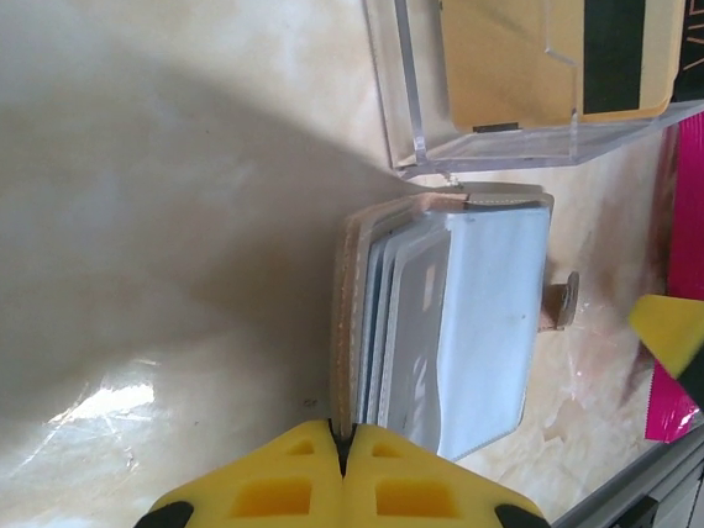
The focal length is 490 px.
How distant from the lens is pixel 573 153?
12.2cm

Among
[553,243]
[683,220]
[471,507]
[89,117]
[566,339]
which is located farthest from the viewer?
[683,220]

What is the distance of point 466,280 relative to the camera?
0.522 feet

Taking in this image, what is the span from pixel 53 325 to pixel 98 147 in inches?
1.42

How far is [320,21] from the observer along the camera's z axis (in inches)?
4.66

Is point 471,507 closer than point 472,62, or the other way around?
point 471,507

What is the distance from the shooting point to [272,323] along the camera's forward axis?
128mm

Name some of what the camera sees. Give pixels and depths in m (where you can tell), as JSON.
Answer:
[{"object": "tan card", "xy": [509, 48], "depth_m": 0.132}, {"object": "small clear tray", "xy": [404, 85]}]

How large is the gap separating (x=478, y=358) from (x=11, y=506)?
0.455 ft

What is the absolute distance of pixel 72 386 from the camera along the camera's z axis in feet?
0.321

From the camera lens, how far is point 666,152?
283 millimetres

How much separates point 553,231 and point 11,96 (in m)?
0.200

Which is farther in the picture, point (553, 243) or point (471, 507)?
point (553, 243)

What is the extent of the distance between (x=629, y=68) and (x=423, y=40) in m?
0.054

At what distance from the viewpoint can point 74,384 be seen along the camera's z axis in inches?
3.87

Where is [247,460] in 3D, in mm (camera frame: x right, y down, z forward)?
(-16, 31, 74)

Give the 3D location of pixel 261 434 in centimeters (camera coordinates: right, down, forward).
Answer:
(-2.5, 4.7, 13.3)

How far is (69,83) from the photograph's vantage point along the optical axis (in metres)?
0.087
